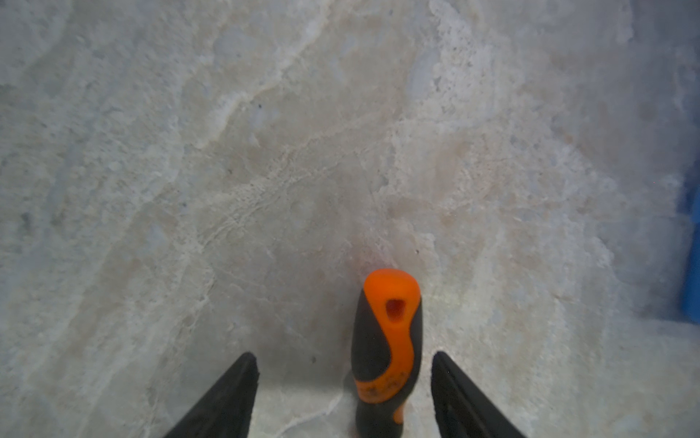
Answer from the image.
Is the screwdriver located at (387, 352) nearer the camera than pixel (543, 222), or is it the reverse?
The screwdriver located at (387, 352).
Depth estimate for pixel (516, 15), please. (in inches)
3.9 in.
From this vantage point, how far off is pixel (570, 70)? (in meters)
0.102 m.
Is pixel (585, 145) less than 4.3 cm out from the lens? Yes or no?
No.
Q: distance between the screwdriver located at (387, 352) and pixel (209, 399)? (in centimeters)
5.4 cm.
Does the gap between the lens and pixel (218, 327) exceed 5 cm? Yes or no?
Yes.
